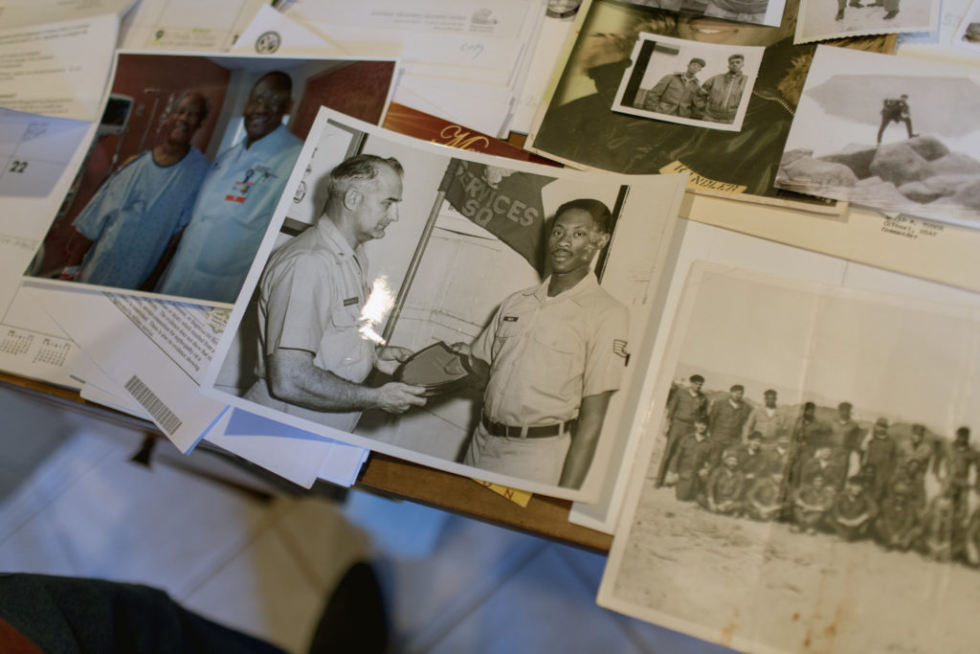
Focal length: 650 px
Input: Could you check which is nearer to the camera, the color photograph located at 193,169 or the spot at pixel 657,242?
Output: the spot at pixel 657,242
Input: Distance of the spot at pixel 132,92 from the lens?
Output: 398 millimeters
Input: Does the spot at pixel 606,448 lie beyond 400 millimeters of the camera?
Output: no
Input: The spot at pixel 974,345 is how far from the camera?
Output: 277 millimeters
